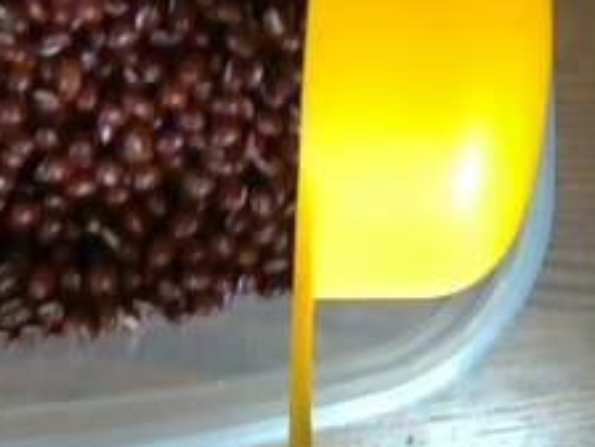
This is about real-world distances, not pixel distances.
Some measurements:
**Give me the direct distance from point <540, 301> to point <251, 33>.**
4.8in

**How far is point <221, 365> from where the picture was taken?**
9.0in

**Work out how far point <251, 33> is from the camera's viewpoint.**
6.6in

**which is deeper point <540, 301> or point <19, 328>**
point <540, 301>

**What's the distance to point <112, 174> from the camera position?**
6.7in

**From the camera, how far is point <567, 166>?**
9.2in

